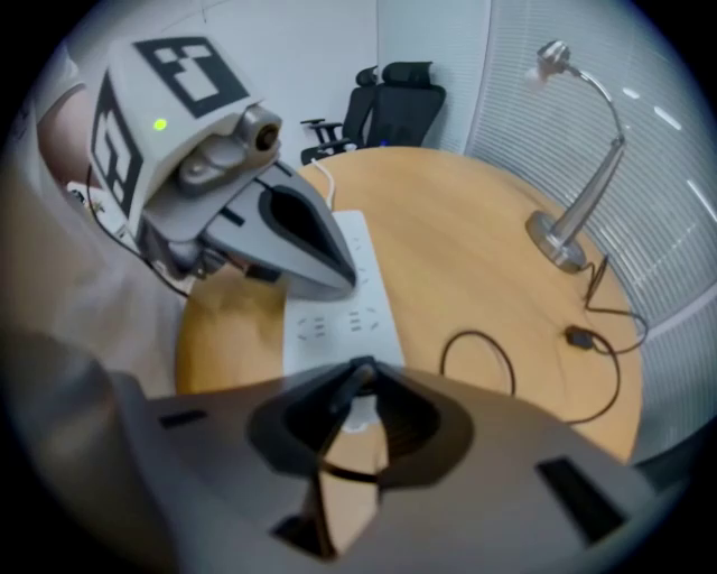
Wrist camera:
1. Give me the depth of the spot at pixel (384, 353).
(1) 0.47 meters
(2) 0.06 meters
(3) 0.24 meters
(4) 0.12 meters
4
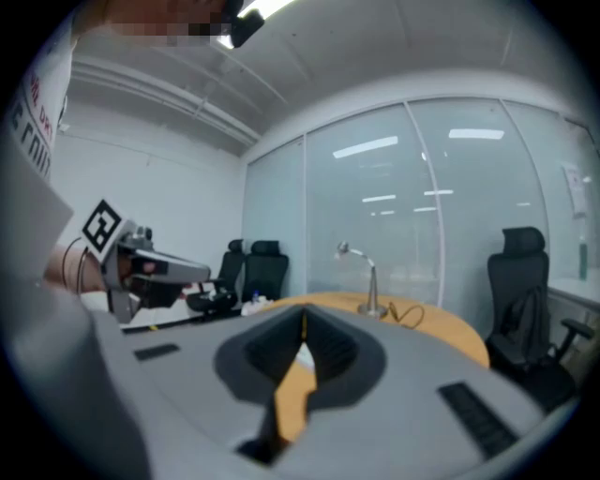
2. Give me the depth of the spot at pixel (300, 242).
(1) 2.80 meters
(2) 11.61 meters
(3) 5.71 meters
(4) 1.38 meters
4
